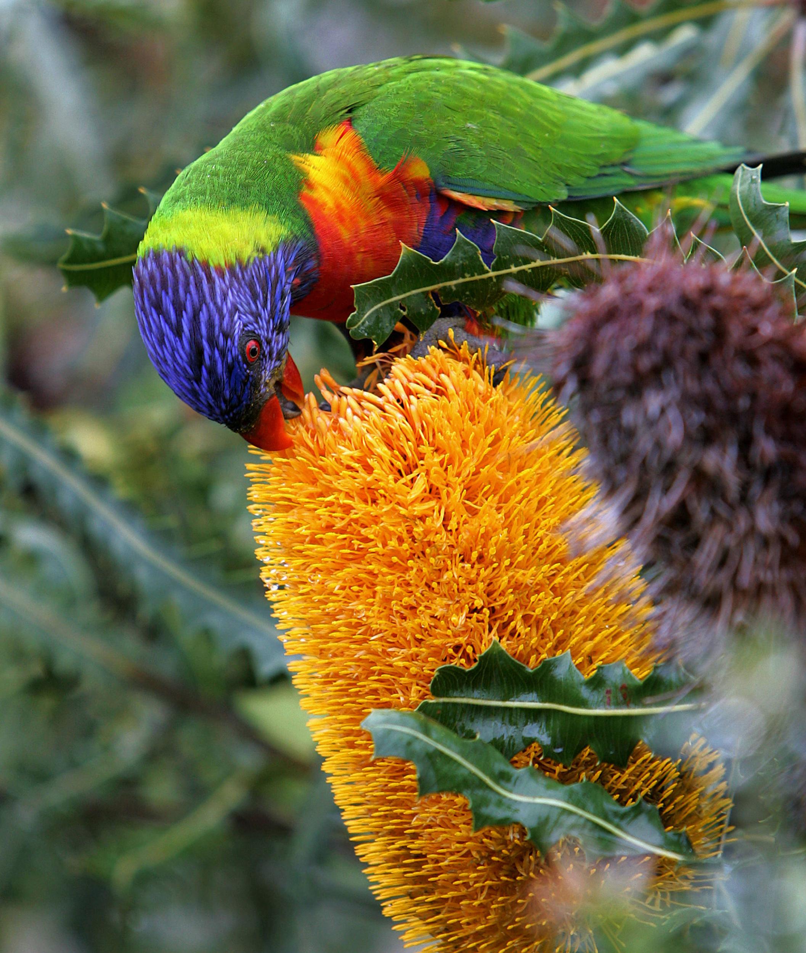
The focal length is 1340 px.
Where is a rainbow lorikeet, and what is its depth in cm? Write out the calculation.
Position in the image: (357, 210)
Edges: (138, 315), (743, 153)
Apparent size = √((743 - 138)² + (315 - 153)²) = 626 px
Physical size ≈ 17.9 cm
Distance = focal length × physical size / apparent size = 1340 × 17.9 / 626 = 38.3 cm
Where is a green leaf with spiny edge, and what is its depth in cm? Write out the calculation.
Position in the image: (522, 792)
Edges: (362, 726), (694, 858)
Apparent size = √((694 - 362)² + (858 - 726)²) = 357 px
Physical size ≈ 7.7 cm
Distance = focal length × physical size / apparent size = 1340 × 7.7 / 357 = 28.9 cm
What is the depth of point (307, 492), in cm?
31.4
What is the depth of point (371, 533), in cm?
30.4
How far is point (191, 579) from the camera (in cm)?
46.9
